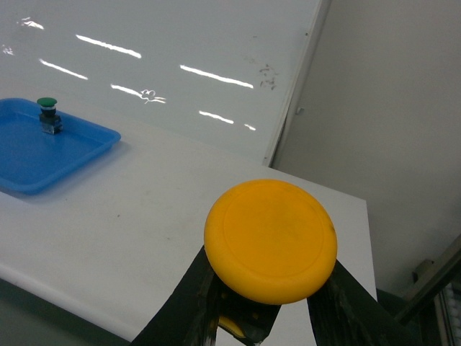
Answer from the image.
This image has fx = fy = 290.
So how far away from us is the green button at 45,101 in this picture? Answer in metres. It's 0.628 metres away.
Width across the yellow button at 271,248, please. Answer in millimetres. roughly 35 millimetres
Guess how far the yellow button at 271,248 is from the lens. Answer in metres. I'd estimate 0.072 metres.
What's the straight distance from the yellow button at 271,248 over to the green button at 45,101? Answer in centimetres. Just about 72.3 centimetres.
